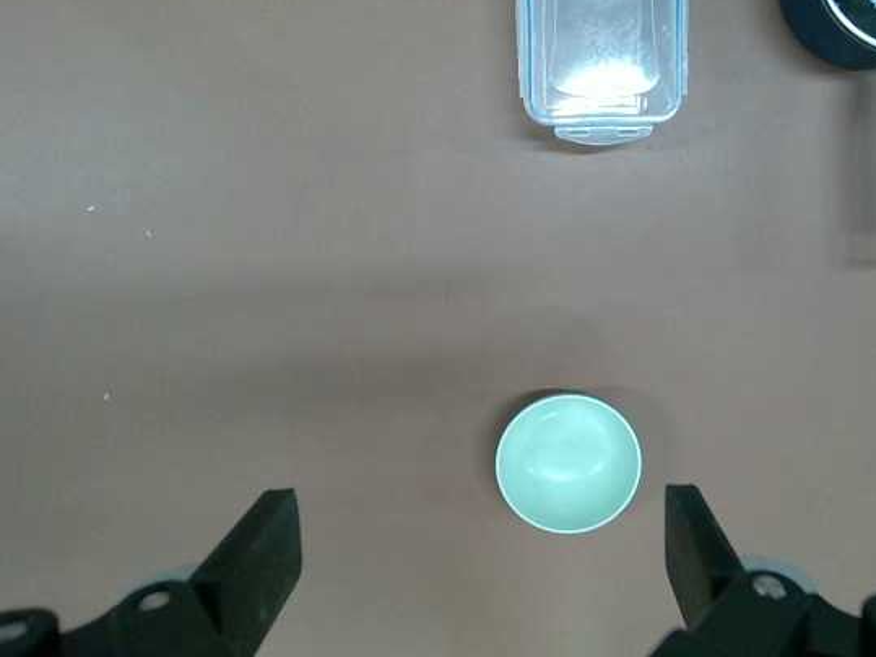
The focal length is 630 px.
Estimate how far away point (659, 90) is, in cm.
52.9
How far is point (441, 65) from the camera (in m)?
0.582
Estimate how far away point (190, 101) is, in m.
0.586
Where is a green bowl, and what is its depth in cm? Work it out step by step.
Location: (569, 461)
Edge pixels: (518, 414), (618, 514)
Apparent size = sqrt((618 - 518)**2 + (514 - 414)**2) = 141 px
True size ~ 13.5 cm
Depth = focal length * true size / apparent size = 630 * 13.5 / 141 = 60.3 cm
